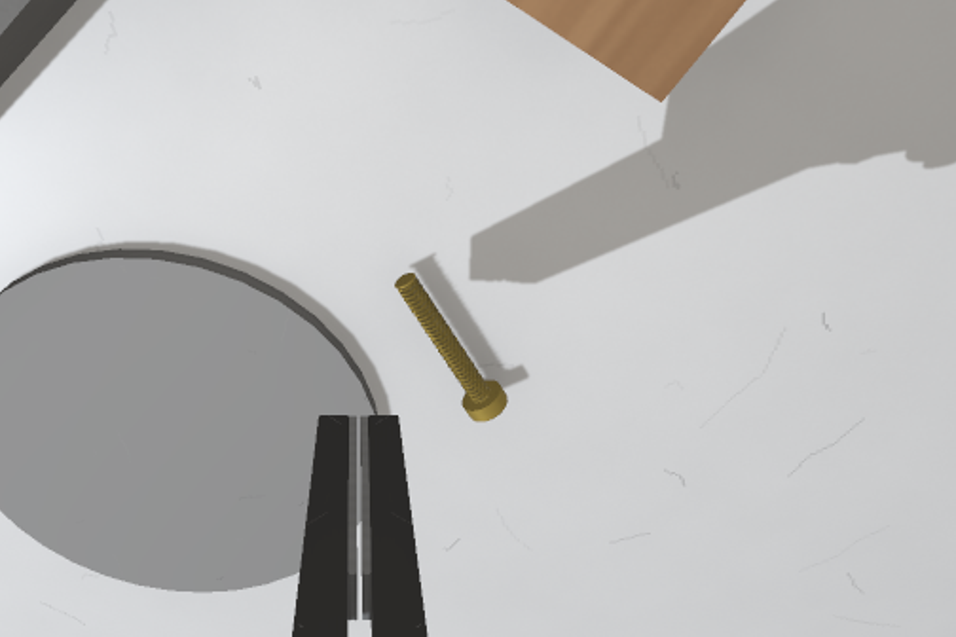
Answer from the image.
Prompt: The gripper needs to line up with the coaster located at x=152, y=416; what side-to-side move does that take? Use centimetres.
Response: left: 4.8

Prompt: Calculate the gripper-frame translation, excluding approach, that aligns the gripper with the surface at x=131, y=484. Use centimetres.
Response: left: 5.6, down: 4.6

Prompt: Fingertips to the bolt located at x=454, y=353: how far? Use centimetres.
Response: 3.6

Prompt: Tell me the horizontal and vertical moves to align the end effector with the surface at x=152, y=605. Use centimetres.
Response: left: 5.8, down: 9.7

